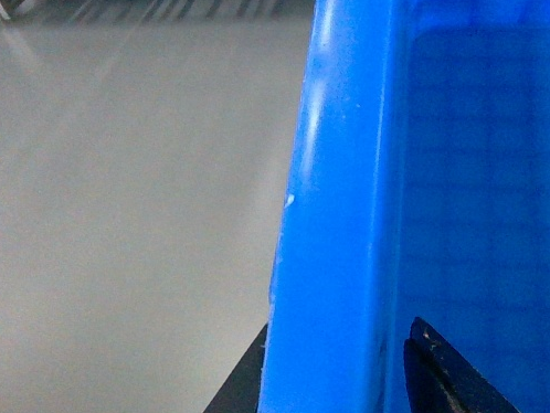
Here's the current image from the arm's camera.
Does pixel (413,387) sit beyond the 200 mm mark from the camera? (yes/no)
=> no
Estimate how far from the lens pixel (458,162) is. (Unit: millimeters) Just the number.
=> 234
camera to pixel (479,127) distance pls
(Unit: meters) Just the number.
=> 0.237
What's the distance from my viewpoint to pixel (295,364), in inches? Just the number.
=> 2.4
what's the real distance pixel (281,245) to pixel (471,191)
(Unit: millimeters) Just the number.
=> 187
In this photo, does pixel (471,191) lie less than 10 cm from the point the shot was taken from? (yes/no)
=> no
